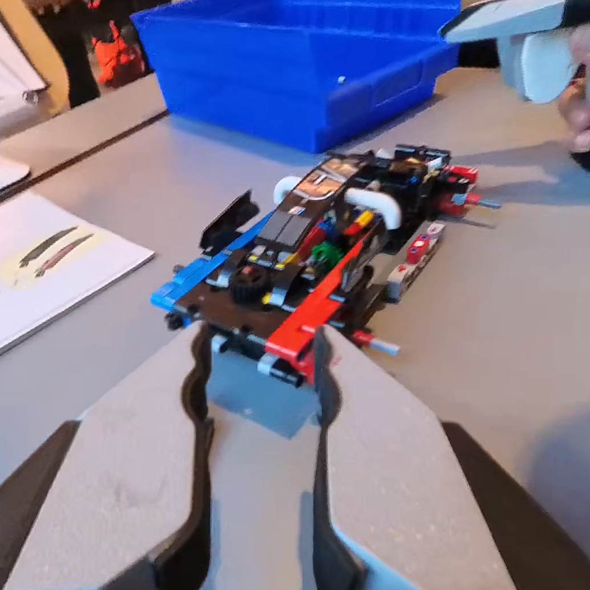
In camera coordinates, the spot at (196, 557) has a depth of 0.066 m.
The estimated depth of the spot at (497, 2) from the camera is 0.339 m.
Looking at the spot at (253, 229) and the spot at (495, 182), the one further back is the spot at (495, 182).
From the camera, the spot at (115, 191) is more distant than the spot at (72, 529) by 0.388 m.
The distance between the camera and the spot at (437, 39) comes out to 0.545 m.
